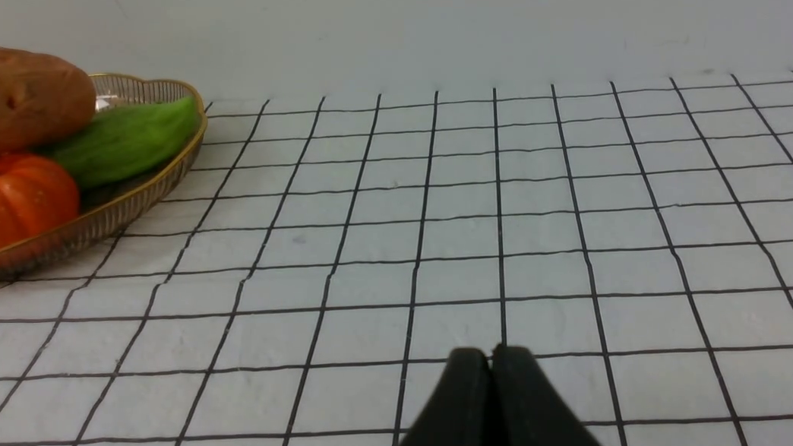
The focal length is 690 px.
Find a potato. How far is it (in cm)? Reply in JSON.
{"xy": [29, 90], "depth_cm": 47.1}
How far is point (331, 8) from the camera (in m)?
0.61
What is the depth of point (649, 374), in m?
0.35
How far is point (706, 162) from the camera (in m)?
0.51
